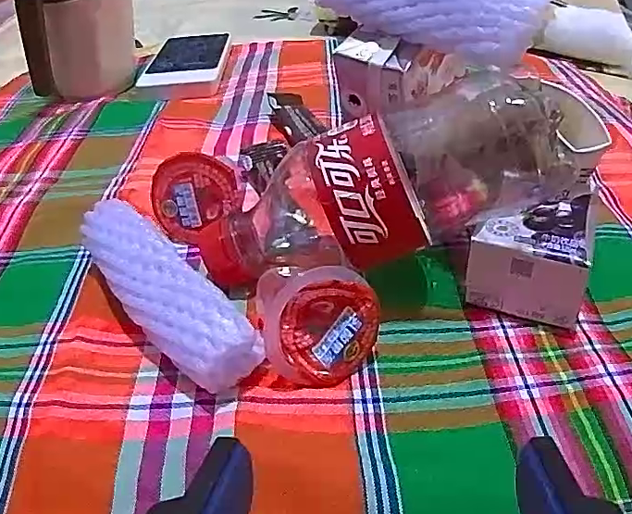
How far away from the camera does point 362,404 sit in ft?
0.640

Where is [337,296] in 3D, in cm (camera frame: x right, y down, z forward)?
(0.7, 1.4, 20.2)

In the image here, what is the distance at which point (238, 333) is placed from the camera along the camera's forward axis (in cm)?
19.6

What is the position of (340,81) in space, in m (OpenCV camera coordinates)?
(0.010, -0.081, 0.255)

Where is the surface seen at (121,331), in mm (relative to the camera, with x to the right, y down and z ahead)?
(-82, 30, 228)

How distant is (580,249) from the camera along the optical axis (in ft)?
0.697

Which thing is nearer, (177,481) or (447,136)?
(177,481)

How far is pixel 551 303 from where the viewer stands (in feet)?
0.722

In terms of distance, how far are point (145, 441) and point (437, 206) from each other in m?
0.138

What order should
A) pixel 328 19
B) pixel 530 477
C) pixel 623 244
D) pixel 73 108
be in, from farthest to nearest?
1. pixel 328 19
2. pixel 73 108
3. pixel 623 244
4. pixel 530 477

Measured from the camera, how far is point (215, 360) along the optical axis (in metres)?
0.191

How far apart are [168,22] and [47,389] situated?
0.876 m

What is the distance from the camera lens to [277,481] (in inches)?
6.65

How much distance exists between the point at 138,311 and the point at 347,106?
0.428ft

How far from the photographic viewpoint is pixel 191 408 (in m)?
0.195

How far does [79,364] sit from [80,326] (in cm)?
2.3

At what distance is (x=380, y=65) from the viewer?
23.2 centimetres

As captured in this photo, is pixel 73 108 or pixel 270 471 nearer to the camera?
pixel 270 471

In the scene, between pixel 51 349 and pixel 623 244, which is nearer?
pixel 51 349

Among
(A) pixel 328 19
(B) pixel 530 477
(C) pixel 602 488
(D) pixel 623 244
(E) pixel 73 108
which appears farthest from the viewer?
(A) pixel 328 19

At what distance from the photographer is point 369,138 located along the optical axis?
209 millimetres

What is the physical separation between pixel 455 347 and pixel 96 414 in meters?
0.139
